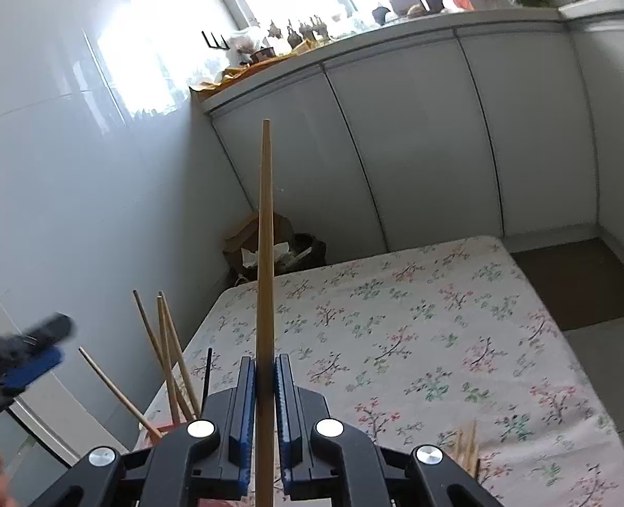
Looking at this photo, what's the depth of the wooden chopstick at 265,268? Report lengths in centimetres. No need to be exact. Answer: about 13 cm
From this vantage point, how far off is the point at 134,429? Report lengths in centimetres. No need to be exact. Answer: about 48 cm
how much further is the point at 200,359 than the point at 319,438 from the cam
Report lengths in centimetres. No need to be exact. Answer: about 41 cm
Can you tell me which is farther away, the point at 266,81 or the point at 361,368? Answer: the point at 266,81
Where along the depth axis is the point at 271,53, counting from the camera? Report lengths in centimetres. No need to be exact. Answer: about 130 cm
